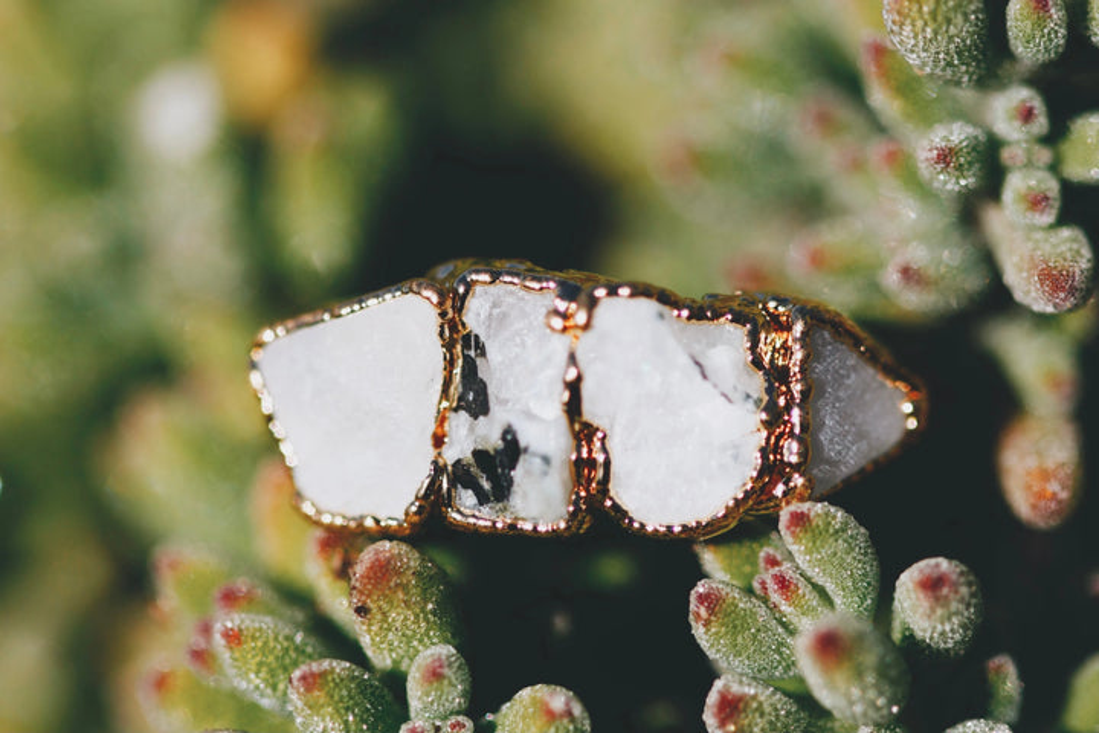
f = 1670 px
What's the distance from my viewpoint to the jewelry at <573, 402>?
approx. 76 millimeters
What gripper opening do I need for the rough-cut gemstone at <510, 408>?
approx. 5 millimeters
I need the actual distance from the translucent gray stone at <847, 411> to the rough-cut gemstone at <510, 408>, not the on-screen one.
approx. 16 millimeters
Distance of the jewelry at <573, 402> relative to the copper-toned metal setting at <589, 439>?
approx. 2 millimeters
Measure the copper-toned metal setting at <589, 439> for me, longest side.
approx. 30 millimeters
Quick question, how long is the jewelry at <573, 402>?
approx. 30 millimeters
